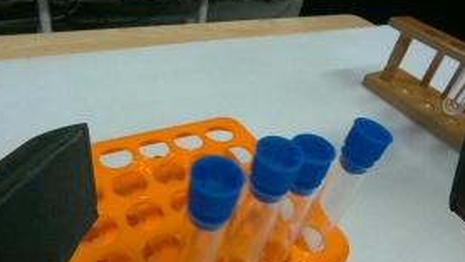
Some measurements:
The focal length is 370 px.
<question>The blue-capped test tube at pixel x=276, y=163 doesn't move, so does the wooden rack at pixel x=407, y=91 have to travel farther from the camera or closer to the camera to get to it?
(A) farther (B) closer</question>
<answer>B</answer>
<question>On the screen, to get to the wooden rack at pixel x=407, y=91, which vertical direction does the blue-capped test tube need to take?
(A) up (B) down</question>
<answer>A</answer>
<question>What is the depth of the wooden rack at pixel x=407, y=91 relative to the chunky blue cap at pixel x=217, y=178, as seen from the camera: farther or closer?
(A) farther (B) closer</question>
<answer>A</answer>
<question>To bring the wooden rack at pixel x=407, y=91 to the chunky blue cap at pixel x=217, y=178, is the motion to the right or to the left in the image?
(A) left (B) right</question>
<answer>A</answer>
<question>Given the blue-capped test tube, is the wooden rack at pixel x=407, y=91 left or right of it in the image?
(A) right (B) left</question>
<answer>A</answer>
